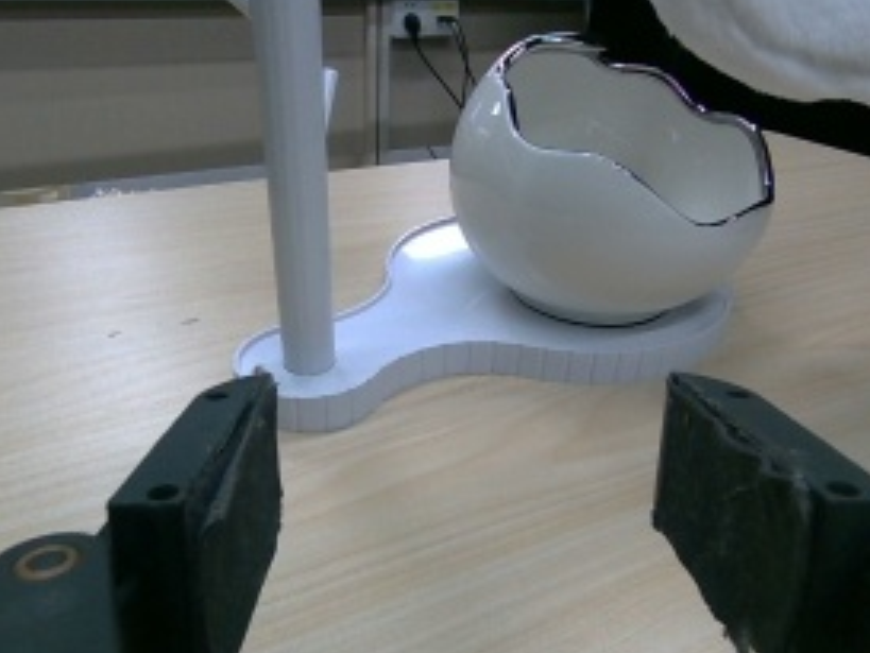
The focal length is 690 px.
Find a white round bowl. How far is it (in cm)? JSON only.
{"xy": [613, 179], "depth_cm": 24.0}
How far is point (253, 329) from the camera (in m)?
0.31
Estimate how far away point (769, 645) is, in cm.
7.6
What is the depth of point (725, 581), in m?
0.09
